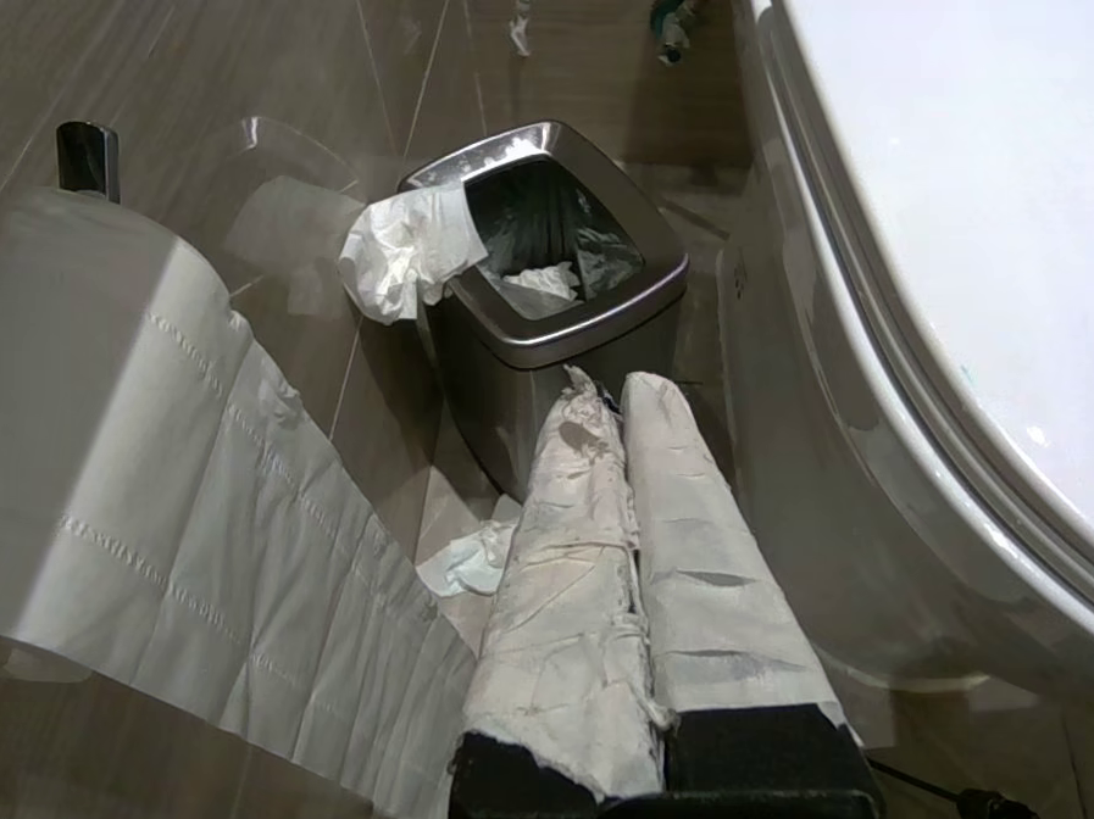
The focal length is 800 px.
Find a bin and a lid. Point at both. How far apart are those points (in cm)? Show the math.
Bin: at (557, 205), depth ≈ 70.5 cm
Lid: at (1072, 138), depth ≈ 41.4 cm
Difference in the image plane ≈ 27.0 cm
Depth difference = 70.5 − 41.4 = 29.1 cm
Total distance = √(difference in the image plane² + depth difference²) = √(27.0² + 29.1²) = 39.7 cm
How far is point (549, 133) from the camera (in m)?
0.678
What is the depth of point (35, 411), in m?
0.163
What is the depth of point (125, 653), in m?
0.177
